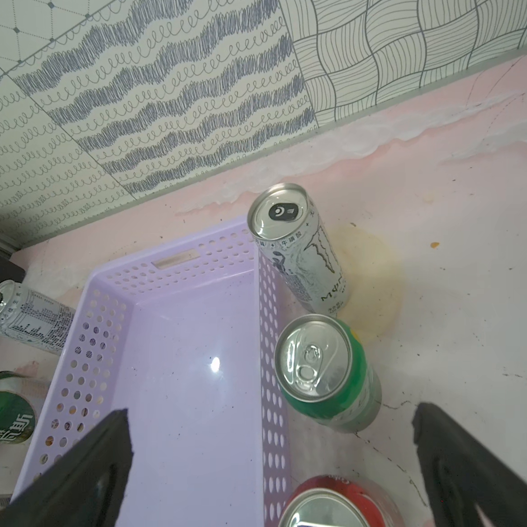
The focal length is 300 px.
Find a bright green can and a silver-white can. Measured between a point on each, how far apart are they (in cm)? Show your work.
Bright green can: at (326, 377), depth ≈ 19.6 cm
Silver-white can: at (284, 222), depth ≈ 23.7 cm
Difference across the image ≈ 9.9 cm
Depth difference = 23.7 − 19.6 = 4.1 cm
Total distance = √(difference across the image² + depth difference²) = √(9.9² + 4.1²) = 10.7 cm
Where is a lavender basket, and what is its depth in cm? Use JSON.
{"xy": [179, 322], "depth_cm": 41.6}
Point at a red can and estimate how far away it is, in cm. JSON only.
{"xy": [335, 501], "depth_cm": 16.2}
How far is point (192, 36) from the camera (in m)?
0.43
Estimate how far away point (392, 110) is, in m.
0.47
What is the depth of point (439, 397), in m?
0.26
